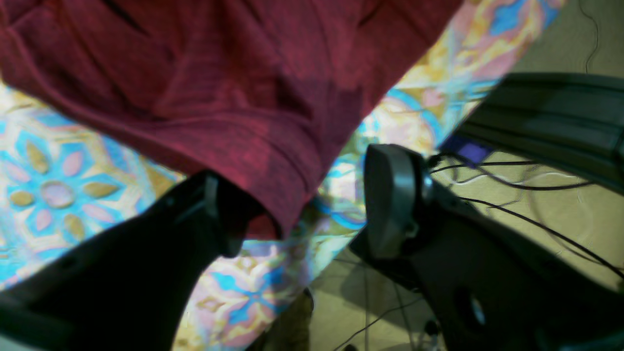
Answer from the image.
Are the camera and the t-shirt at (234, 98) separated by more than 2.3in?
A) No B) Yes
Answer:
B
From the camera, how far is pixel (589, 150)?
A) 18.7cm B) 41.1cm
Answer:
A
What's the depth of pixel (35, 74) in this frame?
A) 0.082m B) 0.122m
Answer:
B
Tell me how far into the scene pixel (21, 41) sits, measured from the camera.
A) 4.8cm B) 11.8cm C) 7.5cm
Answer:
B
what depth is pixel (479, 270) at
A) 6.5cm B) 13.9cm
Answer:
A
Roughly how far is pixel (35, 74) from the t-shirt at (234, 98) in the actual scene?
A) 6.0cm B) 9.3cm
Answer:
B
